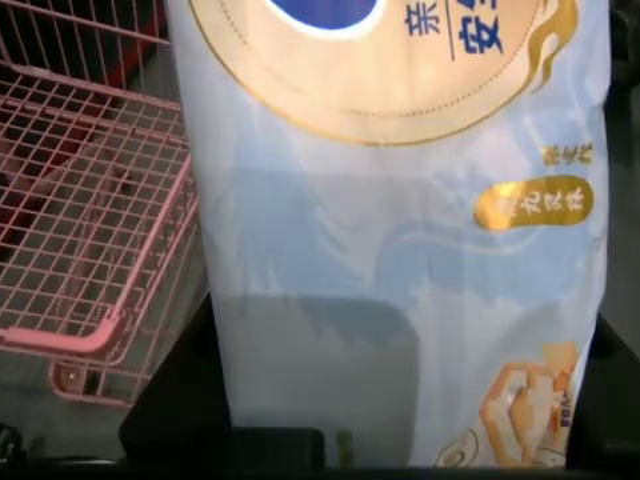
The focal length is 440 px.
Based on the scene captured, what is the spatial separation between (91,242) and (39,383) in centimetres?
33.0

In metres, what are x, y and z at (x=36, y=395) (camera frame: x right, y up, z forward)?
(-0.602, -0.332, 0.961)

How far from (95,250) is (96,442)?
0.443 m

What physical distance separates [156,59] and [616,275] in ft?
5.010

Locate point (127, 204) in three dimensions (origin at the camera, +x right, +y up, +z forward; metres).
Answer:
(-0.506, 0.092, 1.176)

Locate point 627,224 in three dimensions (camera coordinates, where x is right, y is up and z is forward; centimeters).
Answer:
(97.9, 4.9, 131.6)

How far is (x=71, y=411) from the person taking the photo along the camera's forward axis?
0.957 meters

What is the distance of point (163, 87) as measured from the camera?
4.315 ft

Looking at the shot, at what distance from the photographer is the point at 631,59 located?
4.761 feet

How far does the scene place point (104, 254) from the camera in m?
1.079

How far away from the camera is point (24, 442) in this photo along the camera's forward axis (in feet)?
3.029

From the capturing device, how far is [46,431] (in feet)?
3.080

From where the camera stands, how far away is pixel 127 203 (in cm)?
117.8

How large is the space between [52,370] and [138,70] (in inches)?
34.06

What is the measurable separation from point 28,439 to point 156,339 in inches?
11.84

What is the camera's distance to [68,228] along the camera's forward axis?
1126mm

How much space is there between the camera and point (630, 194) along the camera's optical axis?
53.76 inches

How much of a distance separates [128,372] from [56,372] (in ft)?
0.444
